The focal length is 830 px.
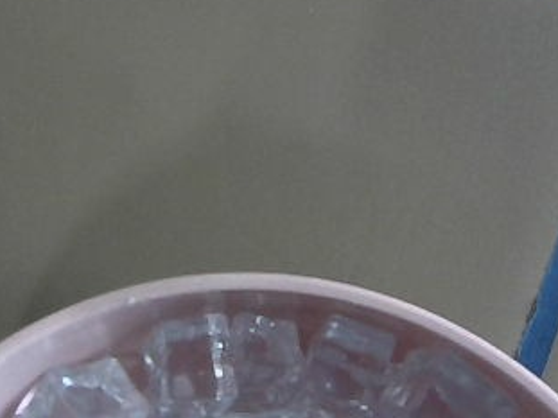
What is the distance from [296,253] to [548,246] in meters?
0.084

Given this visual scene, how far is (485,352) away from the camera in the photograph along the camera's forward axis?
0.181m

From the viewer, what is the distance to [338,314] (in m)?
0.230

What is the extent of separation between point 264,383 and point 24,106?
0.433 feet

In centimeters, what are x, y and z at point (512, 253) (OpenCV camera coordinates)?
(7.8, 1.5, 27.8)

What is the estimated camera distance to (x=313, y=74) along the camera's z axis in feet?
0.926

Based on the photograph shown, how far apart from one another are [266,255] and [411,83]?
0.252 feet

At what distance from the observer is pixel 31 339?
0.621ft

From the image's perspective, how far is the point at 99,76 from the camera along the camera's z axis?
0.288 metres

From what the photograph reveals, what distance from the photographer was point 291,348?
234mm

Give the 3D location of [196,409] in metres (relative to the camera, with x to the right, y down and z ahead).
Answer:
(-0.022, 0.054, 0.230)

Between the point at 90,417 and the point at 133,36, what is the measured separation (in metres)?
0.128

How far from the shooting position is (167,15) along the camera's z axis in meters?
0.286

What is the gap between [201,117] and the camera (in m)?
0.285

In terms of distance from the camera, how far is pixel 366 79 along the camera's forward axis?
11.06 inches

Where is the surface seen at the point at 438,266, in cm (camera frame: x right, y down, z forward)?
(5.4, 1.9, 28.0)

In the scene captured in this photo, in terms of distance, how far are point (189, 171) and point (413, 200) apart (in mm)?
77

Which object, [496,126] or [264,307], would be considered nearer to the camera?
[264,307]

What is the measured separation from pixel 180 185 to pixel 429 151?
0.282 ft

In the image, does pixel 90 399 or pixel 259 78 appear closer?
pixel 90 399
